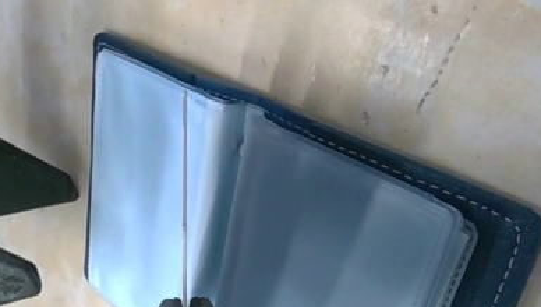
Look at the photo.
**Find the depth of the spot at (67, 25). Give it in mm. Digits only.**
234

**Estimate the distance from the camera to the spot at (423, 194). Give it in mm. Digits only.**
131

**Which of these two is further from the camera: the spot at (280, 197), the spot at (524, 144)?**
spot at (280, 197)

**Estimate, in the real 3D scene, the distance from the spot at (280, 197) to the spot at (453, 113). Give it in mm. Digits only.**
47

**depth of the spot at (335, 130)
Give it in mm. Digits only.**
151

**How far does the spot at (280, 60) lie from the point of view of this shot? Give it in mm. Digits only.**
163

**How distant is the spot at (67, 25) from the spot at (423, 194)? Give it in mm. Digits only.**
162

